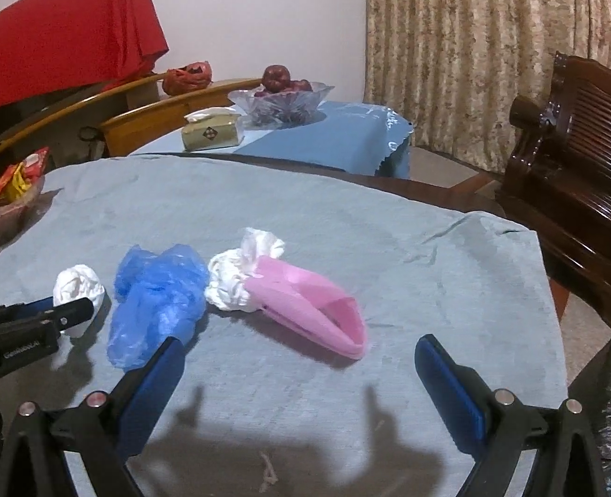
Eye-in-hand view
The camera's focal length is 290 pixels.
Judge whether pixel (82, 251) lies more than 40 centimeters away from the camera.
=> nope
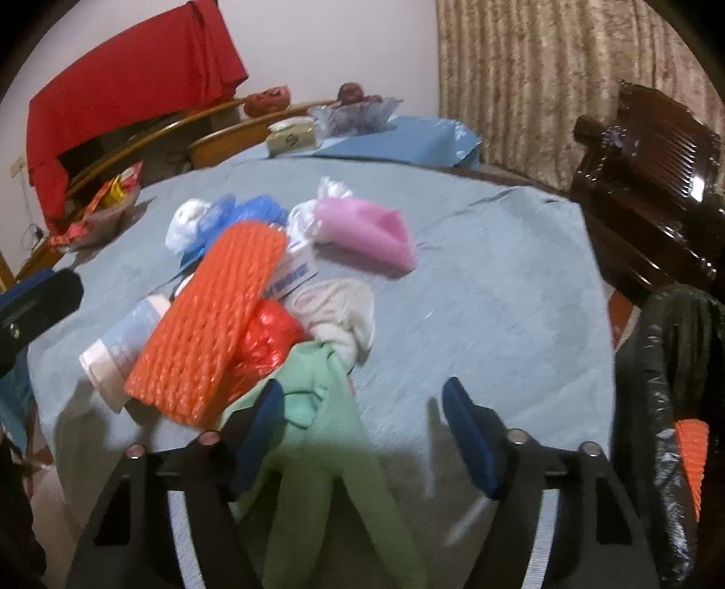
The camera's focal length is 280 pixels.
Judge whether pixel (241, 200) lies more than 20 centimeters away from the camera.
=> yep
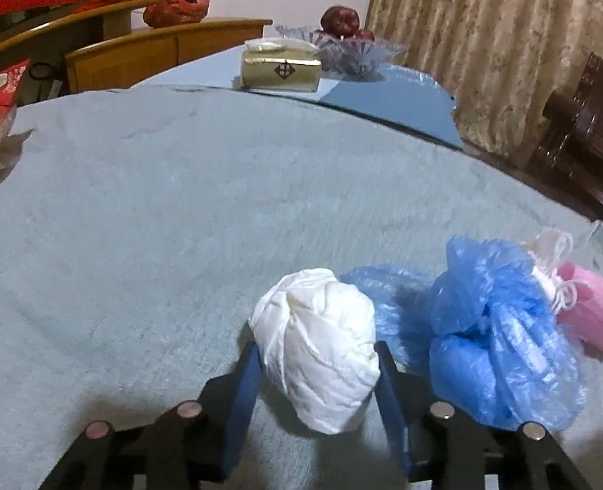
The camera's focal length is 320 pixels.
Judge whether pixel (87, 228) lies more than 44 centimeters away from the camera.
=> nope
